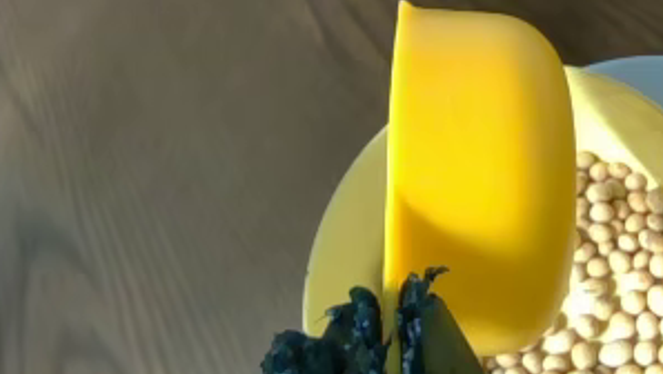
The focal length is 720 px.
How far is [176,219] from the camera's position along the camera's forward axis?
39.5cm

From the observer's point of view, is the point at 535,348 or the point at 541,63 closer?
the point at 541,63

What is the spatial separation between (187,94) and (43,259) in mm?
135

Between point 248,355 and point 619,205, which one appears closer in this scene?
point 619,205

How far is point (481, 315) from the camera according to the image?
112 mm

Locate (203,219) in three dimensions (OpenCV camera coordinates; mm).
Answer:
(-66, 16, 384)

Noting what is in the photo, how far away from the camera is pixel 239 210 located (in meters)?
0.370

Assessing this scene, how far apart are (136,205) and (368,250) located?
22.9 centimetres

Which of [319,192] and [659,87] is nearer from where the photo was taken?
[659,87]

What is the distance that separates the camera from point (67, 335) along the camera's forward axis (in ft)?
1.361

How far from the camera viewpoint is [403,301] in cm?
9.2

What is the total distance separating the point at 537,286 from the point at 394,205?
26mm

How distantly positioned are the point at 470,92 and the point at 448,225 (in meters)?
0.021

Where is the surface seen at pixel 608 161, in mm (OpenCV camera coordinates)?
(84, -8, 215)

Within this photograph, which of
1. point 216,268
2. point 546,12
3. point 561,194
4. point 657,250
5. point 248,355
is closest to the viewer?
point 561,194

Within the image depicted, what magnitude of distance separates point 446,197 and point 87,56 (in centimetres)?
46.0

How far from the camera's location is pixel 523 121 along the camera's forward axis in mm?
108

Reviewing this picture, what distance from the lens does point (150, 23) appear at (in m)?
0.481

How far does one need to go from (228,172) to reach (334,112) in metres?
0.070

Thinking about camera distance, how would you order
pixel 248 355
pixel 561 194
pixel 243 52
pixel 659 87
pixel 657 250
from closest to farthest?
pixel 561 194, pixel 657 250, pixel 659 87, pixel 248 355, pixel 243 52

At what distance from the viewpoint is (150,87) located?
1.489 ft

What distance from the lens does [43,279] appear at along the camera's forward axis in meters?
0.447

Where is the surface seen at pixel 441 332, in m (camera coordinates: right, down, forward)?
(0.012, 0.016, 0.082)
